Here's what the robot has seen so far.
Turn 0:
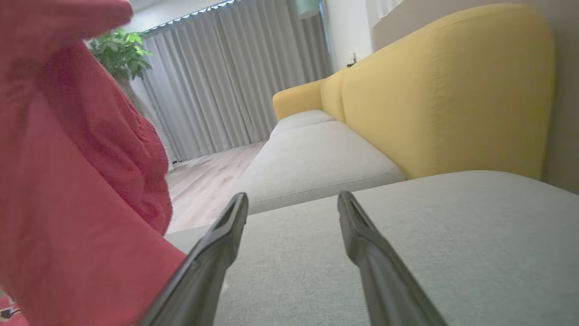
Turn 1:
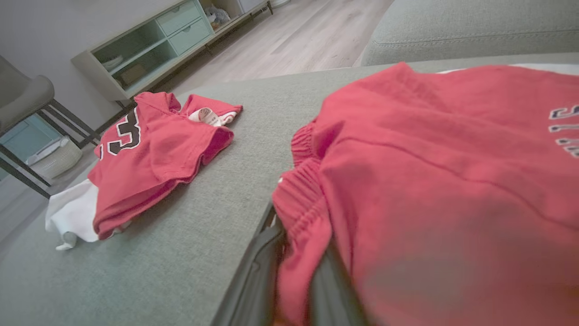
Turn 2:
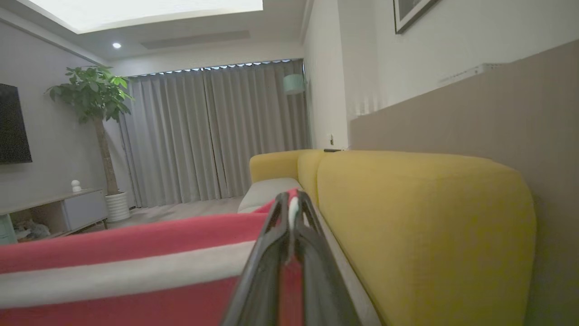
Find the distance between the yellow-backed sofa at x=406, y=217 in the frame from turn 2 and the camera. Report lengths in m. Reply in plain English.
The yellow-backed sofa at x=406, y=217 in the frame from turn 2 has a depth from the camera of 0.49 meters.
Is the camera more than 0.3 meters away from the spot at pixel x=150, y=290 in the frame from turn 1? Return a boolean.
False
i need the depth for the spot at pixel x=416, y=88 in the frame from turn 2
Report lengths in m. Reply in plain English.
The distance from the camera to the spot at pixel x=416, y=88 in the frame from turn 2 comes out to 1.23 meters.
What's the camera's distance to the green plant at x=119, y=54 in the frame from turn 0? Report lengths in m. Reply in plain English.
The camera sees the green plant at x=119, y=54 in the frame from turn 0 at a depth of 2.62 meters.
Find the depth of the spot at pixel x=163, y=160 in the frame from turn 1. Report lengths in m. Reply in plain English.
The spot at pixel x=163, y=160 in the frame from turn 1 is at a depth of 0.22 meters.
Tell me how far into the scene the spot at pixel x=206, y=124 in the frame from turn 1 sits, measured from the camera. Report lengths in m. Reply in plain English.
The spot at pixel x=206, y=124 in the frame from turn 1 is at a depth of 0.25 meters.
